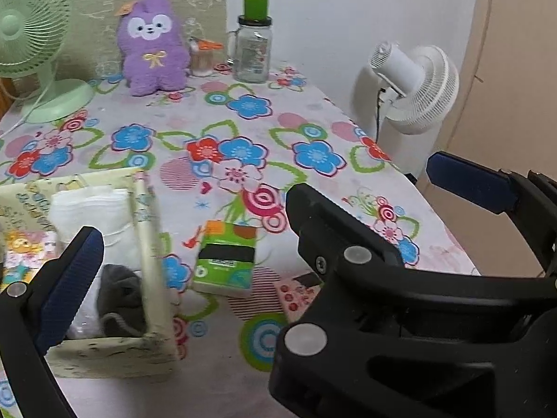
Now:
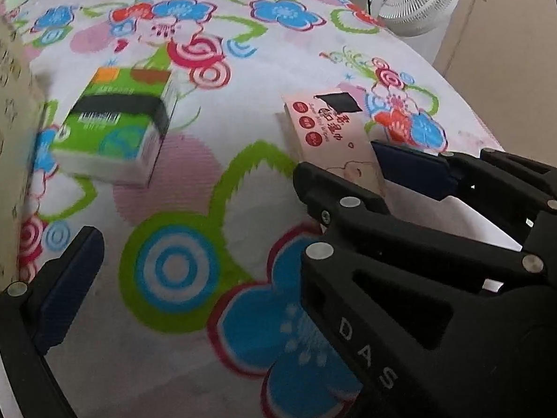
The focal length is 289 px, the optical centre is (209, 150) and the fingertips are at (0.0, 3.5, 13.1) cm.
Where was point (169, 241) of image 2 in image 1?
[265, 328]
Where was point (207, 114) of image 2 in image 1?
[276, 253]
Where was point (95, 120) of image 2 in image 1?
[221, 264]
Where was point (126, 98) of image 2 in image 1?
[235, 249]
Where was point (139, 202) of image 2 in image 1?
[246, 308]
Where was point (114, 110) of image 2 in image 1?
[231, 259]
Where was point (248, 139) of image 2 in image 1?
[303, 270]
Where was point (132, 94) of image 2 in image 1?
[238, 246]
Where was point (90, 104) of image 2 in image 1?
[213, 252]
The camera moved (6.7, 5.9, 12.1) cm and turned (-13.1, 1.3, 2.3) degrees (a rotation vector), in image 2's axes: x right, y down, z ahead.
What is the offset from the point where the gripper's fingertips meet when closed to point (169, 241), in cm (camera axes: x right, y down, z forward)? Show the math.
Match in image 1: (265, 328)
Lens distortion: too large to triangulate
Depth by eye: about 12.8 cm
Right of the camera: about -1.8 cm
Down from the camera: about 4.2 cm
From the fingertips = (right, down, depth) - fingertips = (-1.8, 4.2, 12.8) - (0.0, 3.5, 13.1) = (-1.8, 0.7, -0.3) cm
Between the fingers? yes
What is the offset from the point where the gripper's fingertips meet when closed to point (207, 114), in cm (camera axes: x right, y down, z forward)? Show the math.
Match in image 1: (276, 253)
Lens distortion: too large to triangulate
Depth by eye: about 18.0 cm
Right of the camera = (x - centre x) * depth / focal length = (207 - 209) * 18.0 / 289 = -0.1 cm
Down from the camera = (y - centre y) * depth / focal length = (114 - 150) * 18.0 / 289 = -2.2 cm
From the fingertips = (right, down, depth) - fingertips = (-0.1, -2.2, 18.0) - (0.0, 3.5, 13.1) = (-0.1, -5.7, 4.9) cm
Between the fingers? no
